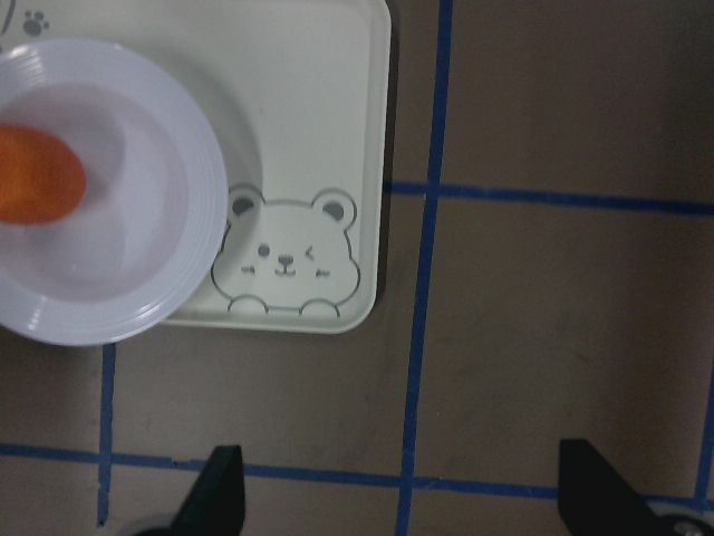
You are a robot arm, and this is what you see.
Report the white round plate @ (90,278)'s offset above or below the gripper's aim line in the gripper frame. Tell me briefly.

Move the gripper 2.7 cm up.

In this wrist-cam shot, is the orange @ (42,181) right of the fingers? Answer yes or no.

No

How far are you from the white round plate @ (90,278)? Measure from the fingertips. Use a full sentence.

Measured at the fingertips, my distance to the white round plate @ (90,278) is 33.8 cm.

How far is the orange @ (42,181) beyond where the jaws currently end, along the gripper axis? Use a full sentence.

Along the gripper's pointing direction, the orange @ (42,181) lies ahead of the fingertips by 19.4 cm.

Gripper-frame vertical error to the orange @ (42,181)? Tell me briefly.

It's 9.9 cm up.

